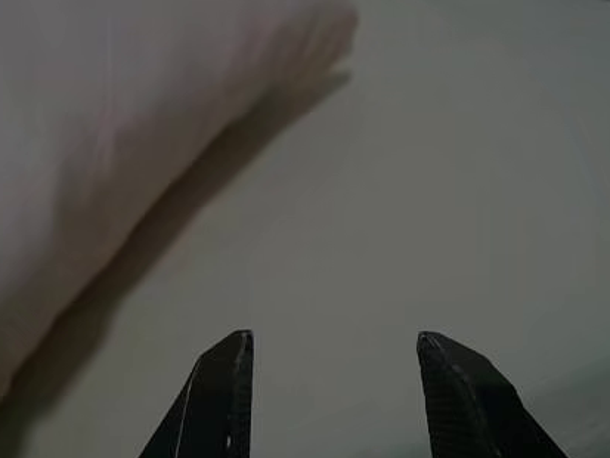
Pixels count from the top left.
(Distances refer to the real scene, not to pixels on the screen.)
Quick check: how far is point (318, 178) from point (327, 415)? A rough figure will do. -> 14 cm
What distance separates point (316, 418) from the camera? A rough figure will do. -> 25 cm
Estimate the camera's range to point (401, 315). A rough figure will do. -> 28 cm
Is it more than 40 cm from the camera to point (547, 392)? -> no
